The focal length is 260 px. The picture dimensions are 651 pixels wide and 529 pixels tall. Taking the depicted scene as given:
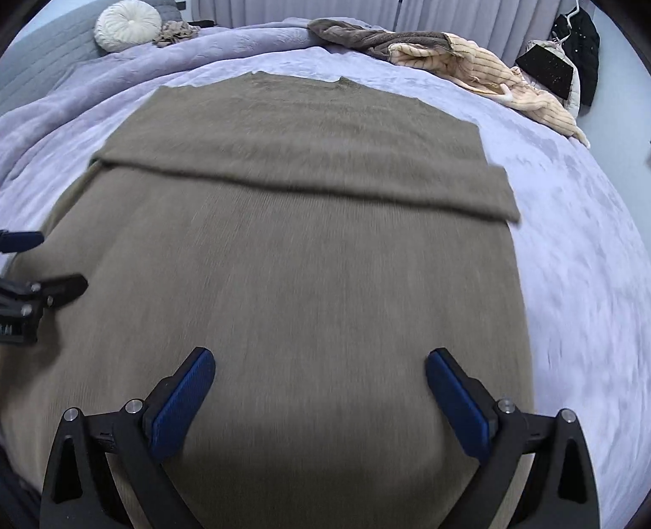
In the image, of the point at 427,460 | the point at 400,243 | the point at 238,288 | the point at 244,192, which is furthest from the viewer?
the point at 244,192

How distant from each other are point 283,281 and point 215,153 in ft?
0.417

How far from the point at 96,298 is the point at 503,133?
1.603 ft

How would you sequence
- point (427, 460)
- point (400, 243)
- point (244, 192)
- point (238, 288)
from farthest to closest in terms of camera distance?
1. point (244, 192)
2. point (400, 243)
3. point (238, 288)
4. point (427, 460)

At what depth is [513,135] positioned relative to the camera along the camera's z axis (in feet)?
0.953

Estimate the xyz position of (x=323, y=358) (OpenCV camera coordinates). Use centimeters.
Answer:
(-0.1, 3.9, 10.2)

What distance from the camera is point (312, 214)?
152 mm

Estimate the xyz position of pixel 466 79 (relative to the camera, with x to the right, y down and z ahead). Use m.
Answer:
(0.323, -0.428, 0.415)

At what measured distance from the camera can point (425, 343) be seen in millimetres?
108

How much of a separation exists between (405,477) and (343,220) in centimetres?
13.5

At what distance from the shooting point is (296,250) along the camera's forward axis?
0.445 feet

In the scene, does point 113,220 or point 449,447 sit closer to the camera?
point 449,447

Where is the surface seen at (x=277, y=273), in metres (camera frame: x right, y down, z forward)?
(-0.023, 0.004, 0.126)

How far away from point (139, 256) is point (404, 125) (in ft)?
0.843

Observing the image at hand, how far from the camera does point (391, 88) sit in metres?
0.313

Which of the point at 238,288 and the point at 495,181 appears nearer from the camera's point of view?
the point at 238,288

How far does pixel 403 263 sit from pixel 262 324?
78 mm

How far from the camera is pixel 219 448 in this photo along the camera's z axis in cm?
7.6

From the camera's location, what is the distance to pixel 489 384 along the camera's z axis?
9.4 cm

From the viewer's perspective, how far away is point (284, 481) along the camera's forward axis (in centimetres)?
7.1

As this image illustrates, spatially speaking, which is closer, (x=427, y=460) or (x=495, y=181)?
(x=427, y=460)

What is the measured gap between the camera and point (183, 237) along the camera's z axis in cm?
13.6

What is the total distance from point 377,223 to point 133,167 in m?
0.218
